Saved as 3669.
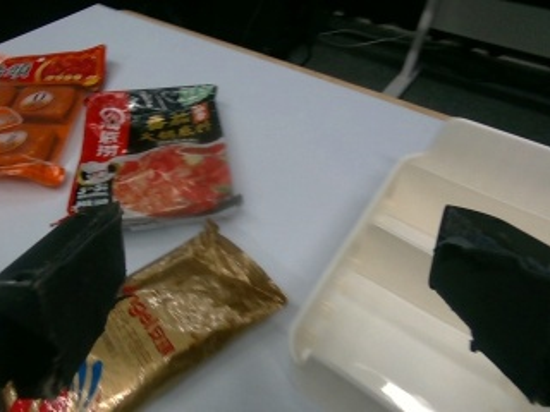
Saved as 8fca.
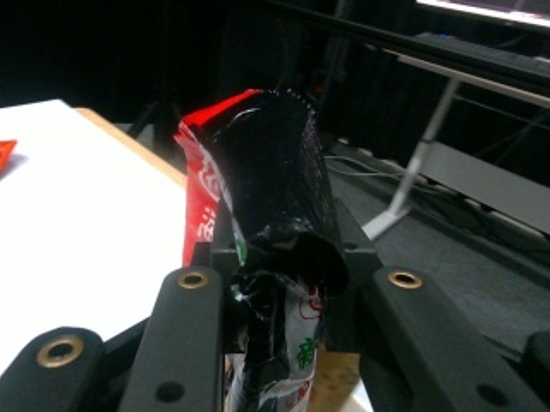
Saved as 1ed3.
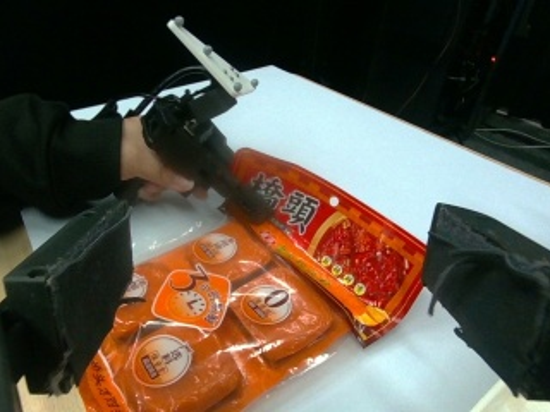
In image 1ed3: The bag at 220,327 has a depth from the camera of 0.252 metres.
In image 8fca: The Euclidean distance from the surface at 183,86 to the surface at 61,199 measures 1.295 metres.
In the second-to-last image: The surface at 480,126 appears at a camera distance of 1.683 metres.
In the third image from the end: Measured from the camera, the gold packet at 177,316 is 0.246 metres away.
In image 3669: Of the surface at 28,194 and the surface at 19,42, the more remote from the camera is the surface at 19,42.
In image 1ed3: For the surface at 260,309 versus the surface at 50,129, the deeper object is the surface at 50,129.
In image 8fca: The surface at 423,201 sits 1.905 metres from the camera.
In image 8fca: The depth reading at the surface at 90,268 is 0.363 metres.
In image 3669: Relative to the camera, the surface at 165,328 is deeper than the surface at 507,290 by 0.165 metres.
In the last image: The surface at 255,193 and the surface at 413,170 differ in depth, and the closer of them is the surface at 255,193.
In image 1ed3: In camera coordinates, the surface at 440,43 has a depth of 1.442 metres.
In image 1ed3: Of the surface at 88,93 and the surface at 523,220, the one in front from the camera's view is the surface at 523,220.
